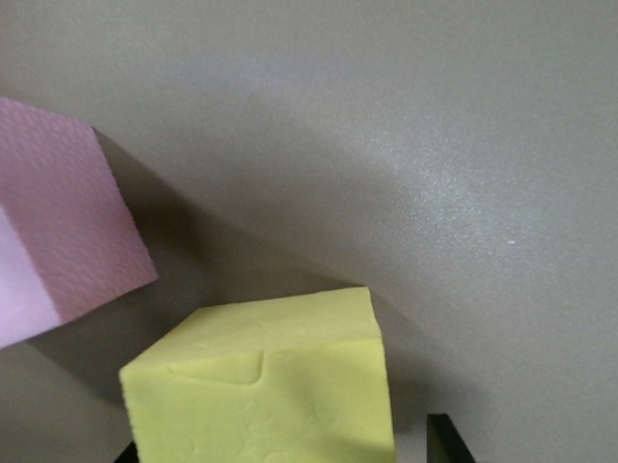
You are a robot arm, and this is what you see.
Prompt: A bar sliding in from the right side of the image would reach which one last, the yellow block at pixel (257, 402) or the pink block at pixel (59, 247)?
Response: The pink block

Prompt: From the camera's perspective, if the gripper moves sideways to knock the pink block at pixel (59, 247) aside, is the gripper side farthest from the pink block at pixel (59, 247) its left or right?
Response: Right

